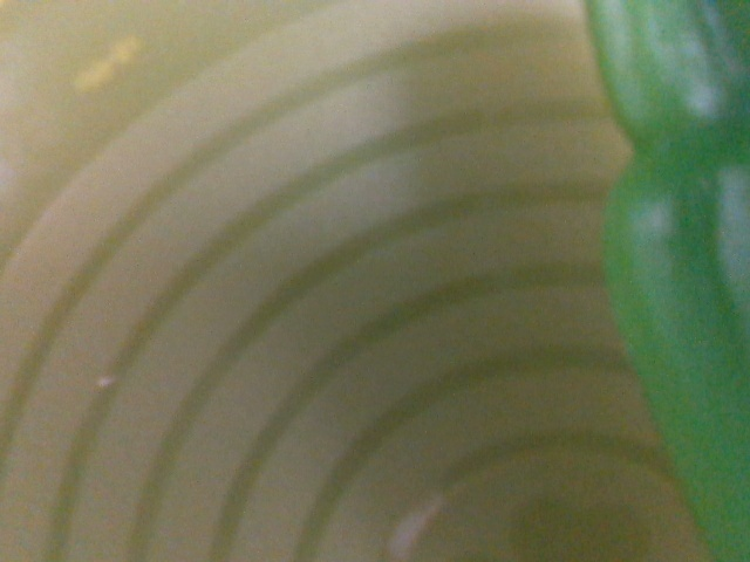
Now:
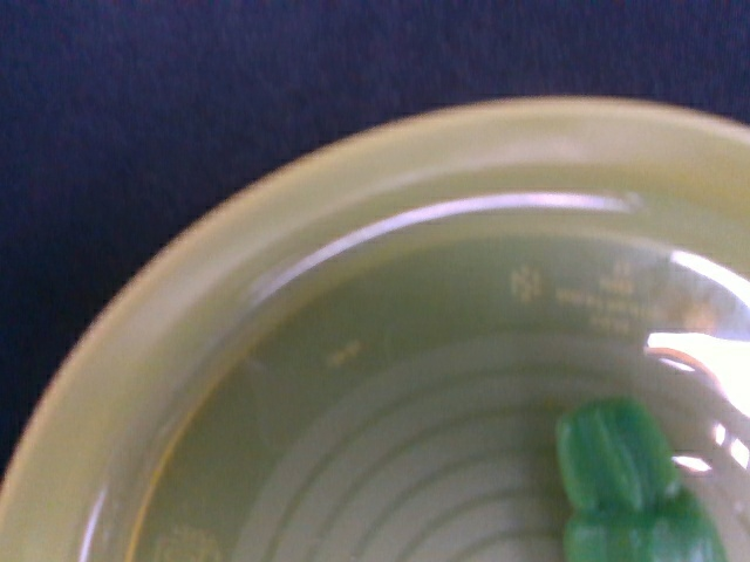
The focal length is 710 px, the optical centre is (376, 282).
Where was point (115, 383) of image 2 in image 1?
out of view
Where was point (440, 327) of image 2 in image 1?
out of view
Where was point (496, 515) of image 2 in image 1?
[452, 350]
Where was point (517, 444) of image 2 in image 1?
[479, 199]
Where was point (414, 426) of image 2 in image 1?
[264, 190]
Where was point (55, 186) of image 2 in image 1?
out of view
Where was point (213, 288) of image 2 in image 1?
out of view
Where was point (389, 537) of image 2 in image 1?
[239, 423]
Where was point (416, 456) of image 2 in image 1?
[276, 249]
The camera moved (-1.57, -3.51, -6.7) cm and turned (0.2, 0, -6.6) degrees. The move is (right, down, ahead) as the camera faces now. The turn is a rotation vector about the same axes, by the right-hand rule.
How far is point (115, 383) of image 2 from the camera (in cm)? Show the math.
In image 1: out of view, so can't triangulate
Depth by eye ~ 11.9 cm
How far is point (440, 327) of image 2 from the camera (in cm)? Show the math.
In image 1: out of view, so can't triangulate
Depth by eye ~ 12.9 cm
